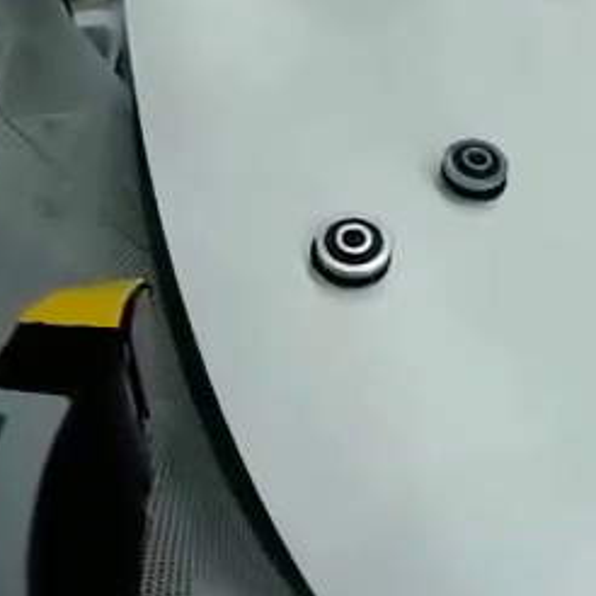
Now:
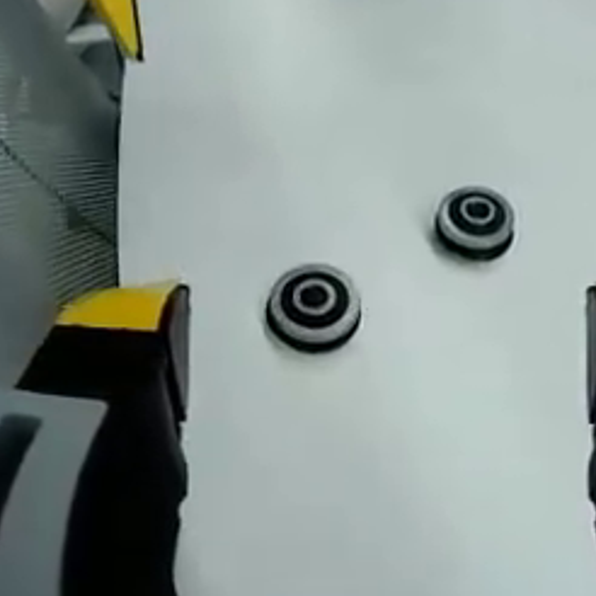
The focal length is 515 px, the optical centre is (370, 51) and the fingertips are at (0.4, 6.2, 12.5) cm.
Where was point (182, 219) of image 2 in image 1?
[210, 182]
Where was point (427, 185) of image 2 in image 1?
[427, 140]
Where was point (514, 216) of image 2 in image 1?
[507, 163]
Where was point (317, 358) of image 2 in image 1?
[357, 292]
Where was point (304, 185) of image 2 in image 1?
[319, 145]
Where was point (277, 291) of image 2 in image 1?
[320, 235]
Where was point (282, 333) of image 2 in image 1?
[326, 271]
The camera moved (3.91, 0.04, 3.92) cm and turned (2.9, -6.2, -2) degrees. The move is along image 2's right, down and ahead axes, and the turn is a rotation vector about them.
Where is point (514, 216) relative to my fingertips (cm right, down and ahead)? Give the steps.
Same point in image 1: (507, 163)
Lens distortion: too large to triangulate
Estimated depth ≈ 28.3 cm
Right of the camera ≈ 8.4 cm
Down from the camera ≈ 9.7 cm
From the fingertips = (right, down, depth) - fingertips = (8.4, 9.7, 28.3) - (0.4, 6.2, 12.5) = (8.0, 3.5, 15.8) cm
If I closed now, would that point be between the fingertips? no
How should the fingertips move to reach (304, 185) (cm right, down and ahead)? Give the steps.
Same point in image 1: (319, 145)
Lens distortion: small
Without the rotation = (319, 145) rotated by (-2.9, 6.2, 2) degrees = (371, 171)
Shift in x = 371 - 304 = 67 px
Pixels from centre = 371 - 370 = 1 px
Depth = (focal length · move right - pixels from centre · move ahead) / shift = (515 · 3.91 - 1 · 3.92) / 67 = (2013.65 - 3.92) / 67 = 2009.73 / 67 = 30.0 cm
Right of the camera ≈ -4.0 cm
Down from the camera ≈ 8.0 cm
From the fingertips = (right, down, depth) - fingertips = (-4.0, 8.0, 30.0) - (0.4, 6.2, 12.5) = (-4.4, 1.8, 17.5) cm
If I closed now, would that point be between the fingertips? no
